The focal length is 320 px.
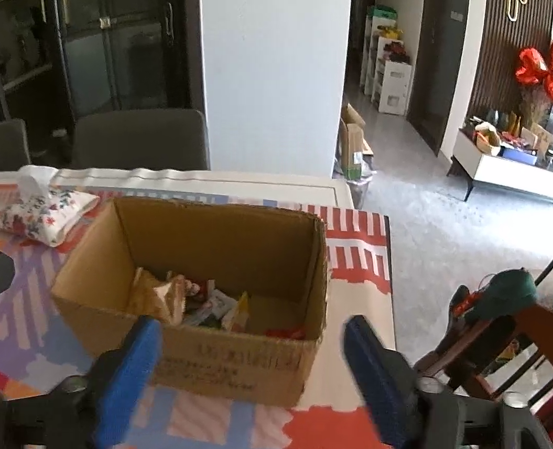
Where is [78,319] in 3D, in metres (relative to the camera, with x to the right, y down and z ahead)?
(-0.171, 0.083, 0.235)

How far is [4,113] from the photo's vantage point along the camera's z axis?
1479mm

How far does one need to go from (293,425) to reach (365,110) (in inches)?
137.20

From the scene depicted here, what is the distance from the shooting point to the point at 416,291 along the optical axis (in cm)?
138.4

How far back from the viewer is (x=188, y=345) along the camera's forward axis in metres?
0.23

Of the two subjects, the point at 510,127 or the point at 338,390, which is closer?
the point at 338,390

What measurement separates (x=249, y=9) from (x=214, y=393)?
4.245ft

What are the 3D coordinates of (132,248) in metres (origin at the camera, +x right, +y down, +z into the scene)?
(-0.179, 0.029, 0.373)

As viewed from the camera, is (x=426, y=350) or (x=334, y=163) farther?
(x=334, y=163)

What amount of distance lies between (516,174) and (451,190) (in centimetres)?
53.9

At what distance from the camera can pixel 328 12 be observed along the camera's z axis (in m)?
1.08

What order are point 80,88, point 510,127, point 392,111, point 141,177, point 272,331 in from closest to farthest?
1. point 272,331
2. point 141,177
3. point 80,88
4. point 510,127
5. point 392,111

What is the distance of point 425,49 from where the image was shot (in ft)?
8.91

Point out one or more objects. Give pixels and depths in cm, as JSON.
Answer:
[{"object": "TV cabinet", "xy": [509, 172], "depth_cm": 181.0}, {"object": "desk", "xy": [262, 180], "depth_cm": 66.0}]

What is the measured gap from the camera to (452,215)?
6.153ft

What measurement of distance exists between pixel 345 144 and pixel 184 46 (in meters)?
0.87

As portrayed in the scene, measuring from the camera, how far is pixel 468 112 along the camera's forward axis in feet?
6.55

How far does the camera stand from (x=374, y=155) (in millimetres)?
2454
